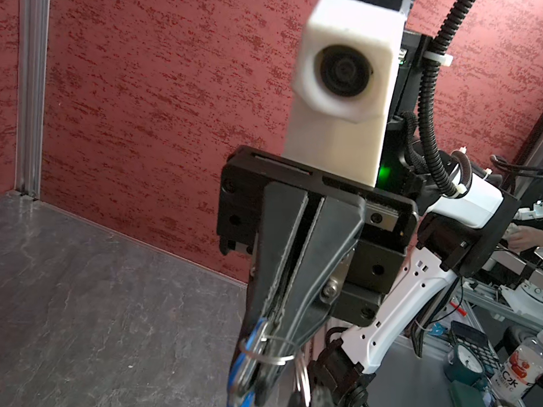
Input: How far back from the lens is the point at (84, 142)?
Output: 824 millimeters
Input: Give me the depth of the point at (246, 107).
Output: 725 millimeters
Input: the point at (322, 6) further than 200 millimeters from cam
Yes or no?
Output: No
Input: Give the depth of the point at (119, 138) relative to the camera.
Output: 805 millimeters
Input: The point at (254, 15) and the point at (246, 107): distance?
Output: 161 millimeters
